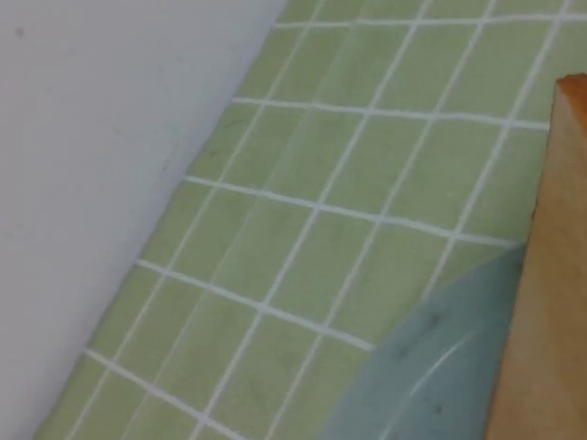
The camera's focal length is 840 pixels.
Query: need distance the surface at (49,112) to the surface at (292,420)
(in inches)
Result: 7.9 inches.
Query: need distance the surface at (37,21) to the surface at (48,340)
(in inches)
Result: 6.0 inches.
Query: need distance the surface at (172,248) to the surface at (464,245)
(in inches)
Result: 7.2 inches.
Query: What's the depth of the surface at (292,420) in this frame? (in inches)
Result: 12.0 inches.
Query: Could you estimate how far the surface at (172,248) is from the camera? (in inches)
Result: 17.0 inches.
